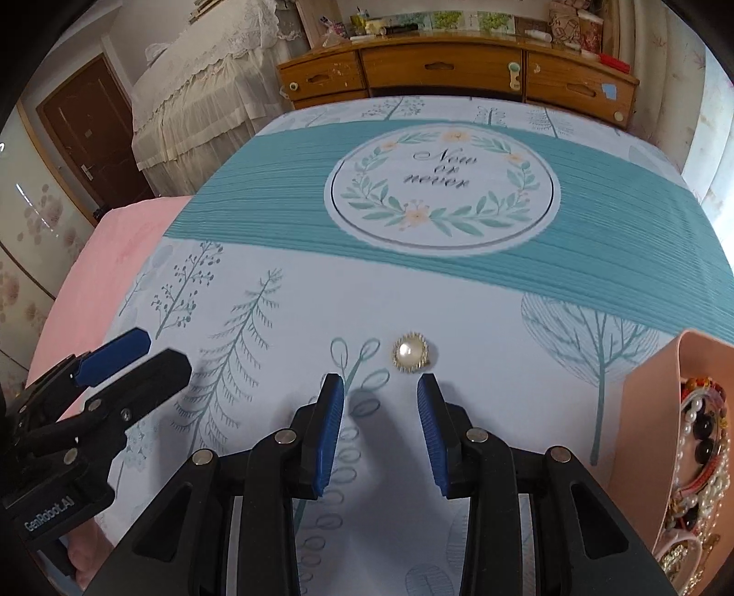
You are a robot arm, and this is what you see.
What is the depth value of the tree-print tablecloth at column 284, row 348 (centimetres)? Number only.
15.5
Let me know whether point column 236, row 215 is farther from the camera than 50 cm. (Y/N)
N
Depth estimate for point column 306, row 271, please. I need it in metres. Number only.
0.180
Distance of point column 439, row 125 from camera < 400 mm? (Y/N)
Y
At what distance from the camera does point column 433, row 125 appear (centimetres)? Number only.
25.8
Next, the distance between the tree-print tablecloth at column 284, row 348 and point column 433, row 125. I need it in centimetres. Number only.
27.7
